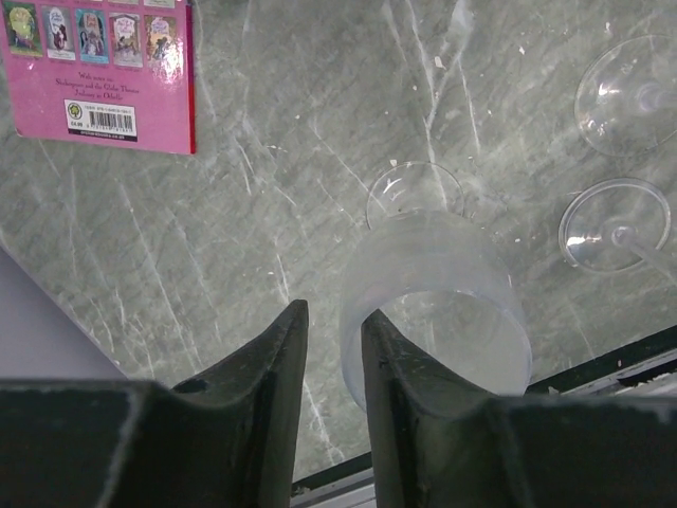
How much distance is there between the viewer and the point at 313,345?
0.345m

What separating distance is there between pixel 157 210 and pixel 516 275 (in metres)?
0.273

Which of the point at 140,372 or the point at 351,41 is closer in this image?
the point at 351,41

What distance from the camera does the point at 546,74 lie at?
0.815 ft

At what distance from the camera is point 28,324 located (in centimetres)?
36.8

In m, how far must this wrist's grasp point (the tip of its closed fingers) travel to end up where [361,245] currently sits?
0.158

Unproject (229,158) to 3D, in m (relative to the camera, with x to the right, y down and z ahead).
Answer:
(-0.077, -0.070, 0.294)

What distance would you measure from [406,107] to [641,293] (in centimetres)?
21.3

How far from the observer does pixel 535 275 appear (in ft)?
0.974

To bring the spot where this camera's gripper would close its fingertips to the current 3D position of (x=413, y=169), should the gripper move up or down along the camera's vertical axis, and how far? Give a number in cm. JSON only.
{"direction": "up", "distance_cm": 7.8}

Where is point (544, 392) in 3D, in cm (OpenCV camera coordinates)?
(16.8, 11.0, 33.3)

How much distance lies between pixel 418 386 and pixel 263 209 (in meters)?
0.247

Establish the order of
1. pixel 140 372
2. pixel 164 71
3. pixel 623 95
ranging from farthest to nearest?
pixel 140 372
pixel 164 71
pixel 623 95

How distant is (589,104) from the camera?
0.824 ft

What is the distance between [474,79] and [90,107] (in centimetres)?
26.0

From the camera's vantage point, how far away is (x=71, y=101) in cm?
28.6

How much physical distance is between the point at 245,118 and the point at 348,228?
10.4cm

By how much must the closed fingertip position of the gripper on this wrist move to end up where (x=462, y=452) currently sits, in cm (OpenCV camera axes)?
(1.1, 0.1, -10.9)

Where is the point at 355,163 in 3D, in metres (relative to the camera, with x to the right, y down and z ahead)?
(0.013, -0.064, 0.284)

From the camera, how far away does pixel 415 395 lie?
0.067m

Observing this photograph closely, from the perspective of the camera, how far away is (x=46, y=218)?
1.093 ft

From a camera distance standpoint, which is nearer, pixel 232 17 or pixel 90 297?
pixel 232 17

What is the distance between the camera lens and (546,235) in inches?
11.22

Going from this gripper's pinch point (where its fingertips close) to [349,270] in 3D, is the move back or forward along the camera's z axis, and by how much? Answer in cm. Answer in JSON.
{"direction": "forward", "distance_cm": 15.9}

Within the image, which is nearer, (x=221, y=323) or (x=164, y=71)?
(x=164, y=71)

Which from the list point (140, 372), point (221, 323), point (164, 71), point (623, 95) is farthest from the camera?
point (140, 372)

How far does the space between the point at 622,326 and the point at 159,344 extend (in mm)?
376
